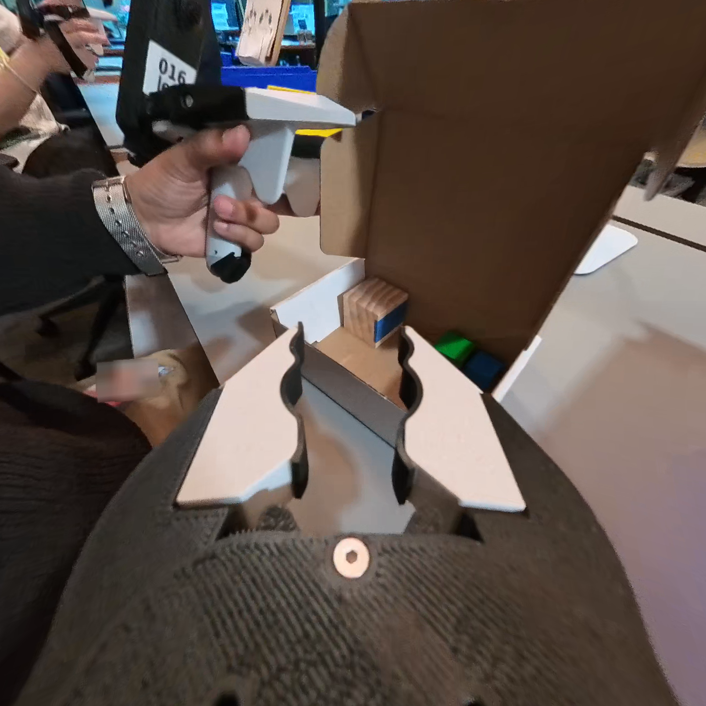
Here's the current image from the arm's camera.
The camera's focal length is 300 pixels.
Q: how far apart the spot at (638, 438) and the mailer box at (477, 191)
No need to be exact.
A: 0.20 metres
Q: Range to the spot at (495, 482)? No need to be exact.
A: 0.07 metres
Q: Tell me how far it is between the spot at (213, 356) and the spot at (590, 476). No need to be exact.
A: 0.29 metres
Q: Could you figure out which of the spot at (590, 476) and the spot at (349, 330) is farther away?
A: the spot at (349, 330)
